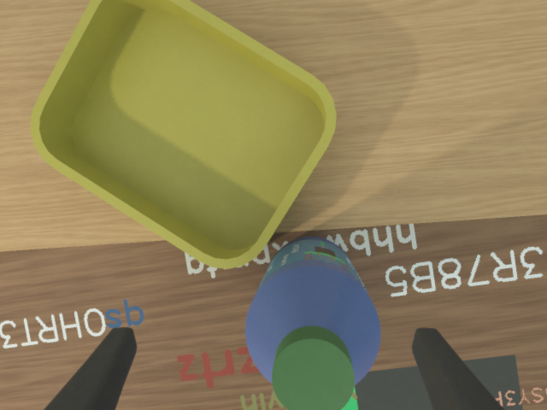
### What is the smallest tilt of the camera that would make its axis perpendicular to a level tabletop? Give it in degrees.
6°

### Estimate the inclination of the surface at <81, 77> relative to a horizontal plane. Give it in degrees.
90°

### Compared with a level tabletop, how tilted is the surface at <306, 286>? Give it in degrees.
57°

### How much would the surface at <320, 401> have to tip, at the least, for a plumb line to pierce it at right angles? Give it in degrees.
0°

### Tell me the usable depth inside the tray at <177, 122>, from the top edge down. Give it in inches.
1.4 inches

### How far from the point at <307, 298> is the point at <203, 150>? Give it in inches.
5.9 inches

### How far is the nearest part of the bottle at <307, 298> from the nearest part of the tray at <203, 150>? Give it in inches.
0.4 inches

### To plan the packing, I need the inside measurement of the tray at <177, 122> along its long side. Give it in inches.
6.4 inches

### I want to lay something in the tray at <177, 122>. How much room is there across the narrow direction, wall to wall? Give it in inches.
4.8 inches

